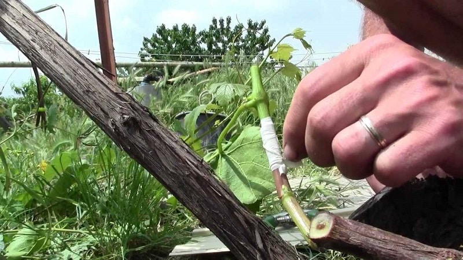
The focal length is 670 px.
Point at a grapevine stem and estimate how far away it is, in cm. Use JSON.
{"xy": [276, 174], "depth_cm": 40.1}
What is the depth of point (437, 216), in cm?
35.4
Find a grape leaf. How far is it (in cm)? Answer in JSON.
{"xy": [246, 167], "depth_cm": 56.2}
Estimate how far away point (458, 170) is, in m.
0.35
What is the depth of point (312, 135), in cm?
36.8
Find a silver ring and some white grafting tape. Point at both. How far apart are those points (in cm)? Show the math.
Silver ring: pixel (373, 131), depth ≈ 34.6 cm
White grafting tape: pixel (274, 147), depth ≈ 41.7 cm
Gap across the image ≈ 4.8 cm
Depth gap = 41.7 - 34.6 = 7.1 cm
Total distance = √(gap across the image² + depth gap²) = √(4.8² + 7.1²) = 8.6 cm
